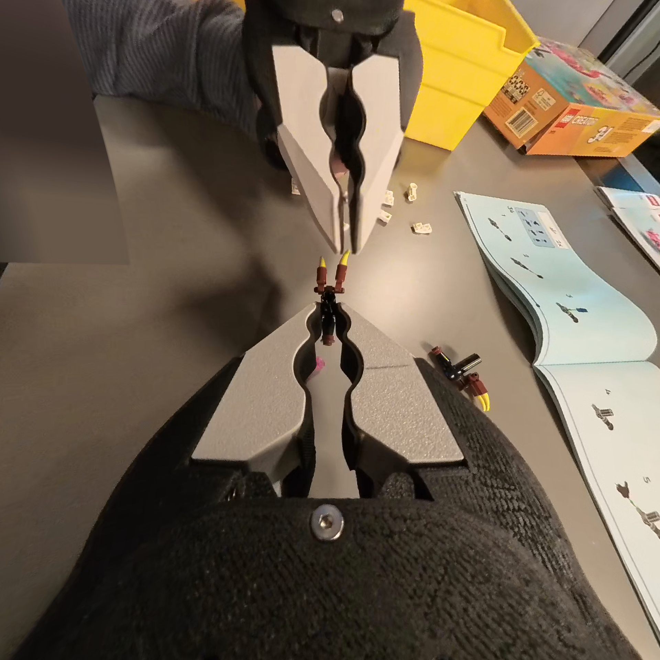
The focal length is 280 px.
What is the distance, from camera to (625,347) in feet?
0.737

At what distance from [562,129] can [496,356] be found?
346 millimetres

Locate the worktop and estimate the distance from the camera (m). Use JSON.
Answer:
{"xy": [178, 321], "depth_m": 0.159}

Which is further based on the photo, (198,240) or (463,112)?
(463,112)

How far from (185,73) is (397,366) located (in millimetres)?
282

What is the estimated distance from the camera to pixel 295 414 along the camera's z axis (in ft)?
0.248

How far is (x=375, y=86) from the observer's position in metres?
0.138

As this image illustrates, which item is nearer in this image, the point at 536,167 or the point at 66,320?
the point at 66,320

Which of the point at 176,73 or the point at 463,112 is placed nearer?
the point at 176,73

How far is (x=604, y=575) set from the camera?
0.152m

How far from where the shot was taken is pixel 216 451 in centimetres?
6.7

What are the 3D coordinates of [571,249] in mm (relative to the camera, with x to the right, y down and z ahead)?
(256, -85, 293)

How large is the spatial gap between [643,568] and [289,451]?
0.234 meters

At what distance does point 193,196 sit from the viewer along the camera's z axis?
0.665 feet

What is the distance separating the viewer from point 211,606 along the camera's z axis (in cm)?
4.1

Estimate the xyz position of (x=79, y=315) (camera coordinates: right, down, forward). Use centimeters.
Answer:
(-13.3, -0.8, 14.7)

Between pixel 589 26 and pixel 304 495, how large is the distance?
397.5 centimetres

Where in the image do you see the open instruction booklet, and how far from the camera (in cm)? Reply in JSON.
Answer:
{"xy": [571, 304], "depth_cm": 22.3}

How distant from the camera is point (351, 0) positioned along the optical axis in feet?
0.448
